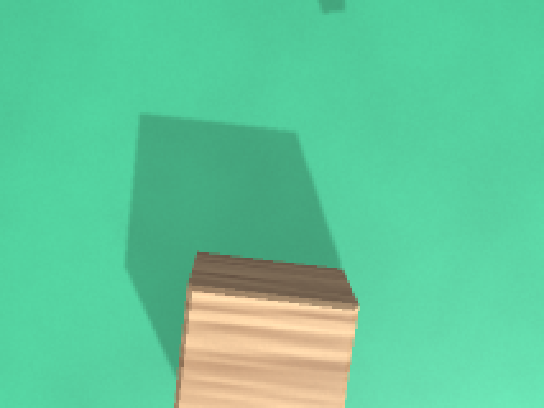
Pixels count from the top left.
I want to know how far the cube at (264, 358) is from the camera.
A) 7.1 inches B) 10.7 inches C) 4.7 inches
A
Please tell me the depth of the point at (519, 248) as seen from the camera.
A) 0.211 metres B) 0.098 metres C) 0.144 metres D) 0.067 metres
A
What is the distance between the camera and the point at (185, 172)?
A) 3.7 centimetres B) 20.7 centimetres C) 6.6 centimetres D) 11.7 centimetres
B
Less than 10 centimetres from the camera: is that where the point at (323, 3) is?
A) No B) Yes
A
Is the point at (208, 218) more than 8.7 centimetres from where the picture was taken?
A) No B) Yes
B
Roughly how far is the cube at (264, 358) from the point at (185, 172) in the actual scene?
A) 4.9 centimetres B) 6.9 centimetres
A
